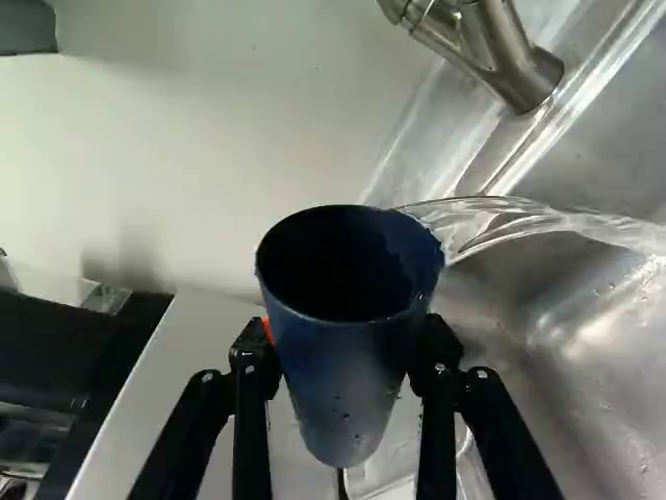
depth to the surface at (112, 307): 39.5 cm
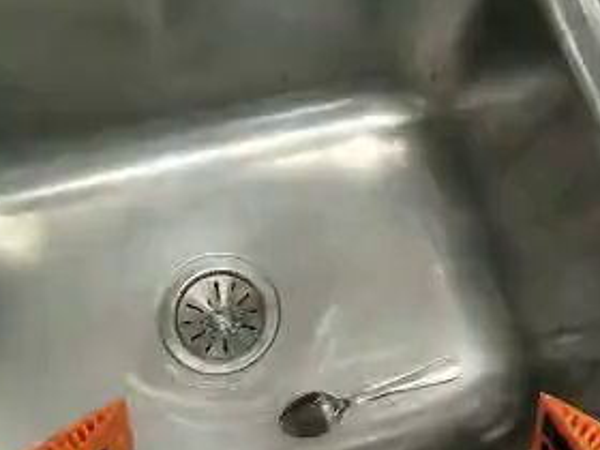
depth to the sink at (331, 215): 50.3 cm
